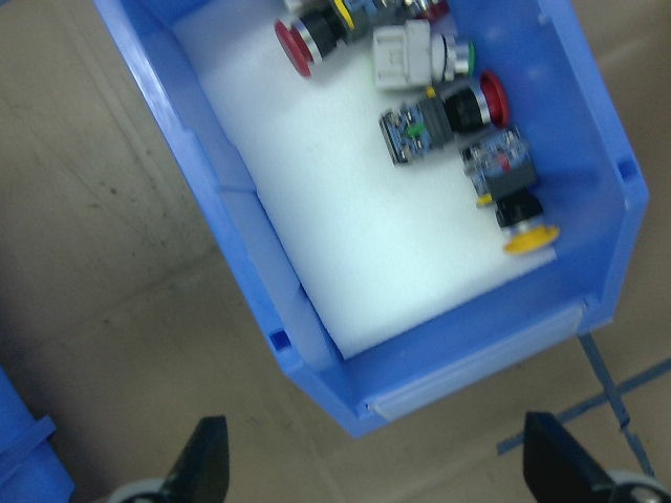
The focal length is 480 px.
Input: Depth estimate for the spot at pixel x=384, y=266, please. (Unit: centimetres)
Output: 36.7 centimetres
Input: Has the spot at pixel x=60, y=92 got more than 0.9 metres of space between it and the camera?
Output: no
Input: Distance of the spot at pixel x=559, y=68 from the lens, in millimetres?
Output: 244 millimetres
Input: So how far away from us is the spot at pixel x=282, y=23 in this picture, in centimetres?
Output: 32.5 centimetres
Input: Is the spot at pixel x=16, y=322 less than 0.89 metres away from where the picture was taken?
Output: yes
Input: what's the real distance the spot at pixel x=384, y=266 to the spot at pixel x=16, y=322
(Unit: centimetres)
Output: 28.6 centimetres
